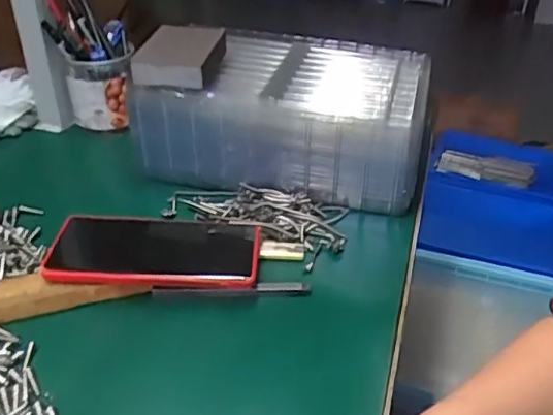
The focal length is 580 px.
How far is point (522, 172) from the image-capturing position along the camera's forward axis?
1.691 metres

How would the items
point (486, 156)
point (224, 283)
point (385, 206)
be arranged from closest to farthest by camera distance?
point (224, 283)
point (385, 206)
point (486, 156)

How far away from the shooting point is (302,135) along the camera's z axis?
1.730ft

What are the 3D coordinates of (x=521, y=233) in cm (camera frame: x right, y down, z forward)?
(62.8, 6.7, 147.6)

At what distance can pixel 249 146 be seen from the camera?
540 millimetres

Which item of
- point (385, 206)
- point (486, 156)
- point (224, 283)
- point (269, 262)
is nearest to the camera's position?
point (224, 283)

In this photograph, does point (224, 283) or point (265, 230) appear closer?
point (224, 283)

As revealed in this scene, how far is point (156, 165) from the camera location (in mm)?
571

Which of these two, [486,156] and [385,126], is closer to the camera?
[385,126]

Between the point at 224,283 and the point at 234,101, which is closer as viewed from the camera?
the point at 224,283

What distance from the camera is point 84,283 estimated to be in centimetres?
44.6

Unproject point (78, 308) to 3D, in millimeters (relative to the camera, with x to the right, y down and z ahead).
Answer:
(-151, 77, 447)

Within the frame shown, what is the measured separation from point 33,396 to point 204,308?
13.6cm

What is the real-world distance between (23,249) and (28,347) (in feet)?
0.353

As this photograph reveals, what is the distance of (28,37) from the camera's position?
0.609m

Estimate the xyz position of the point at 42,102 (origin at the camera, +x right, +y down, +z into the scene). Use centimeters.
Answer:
(-26.2, -11.8, 65.9)

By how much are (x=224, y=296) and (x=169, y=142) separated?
172 mm

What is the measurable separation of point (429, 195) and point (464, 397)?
4.043 feet

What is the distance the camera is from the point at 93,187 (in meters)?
0.652

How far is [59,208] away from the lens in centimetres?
65.7

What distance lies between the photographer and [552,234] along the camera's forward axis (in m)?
1.514

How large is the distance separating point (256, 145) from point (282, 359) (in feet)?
0.637

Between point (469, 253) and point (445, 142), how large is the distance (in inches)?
18.27
